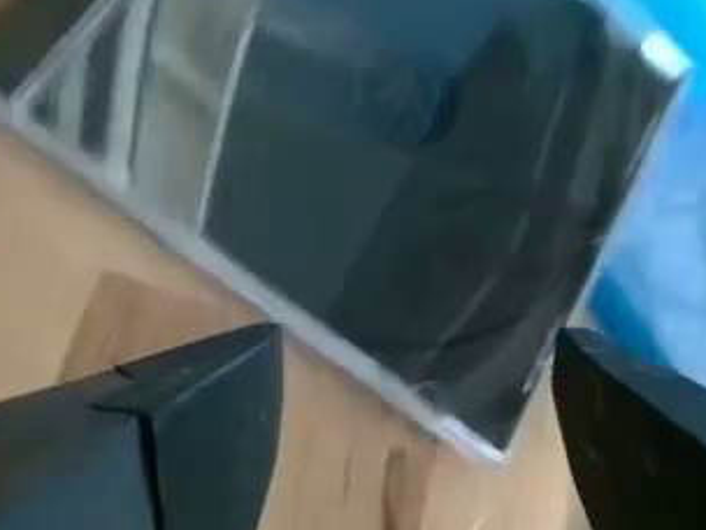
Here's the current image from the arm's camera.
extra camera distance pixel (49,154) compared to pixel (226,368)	2.6in
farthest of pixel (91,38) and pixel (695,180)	pixel (695,180)
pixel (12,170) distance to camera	5.8in
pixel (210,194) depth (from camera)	6.5in
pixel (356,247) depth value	7.1in
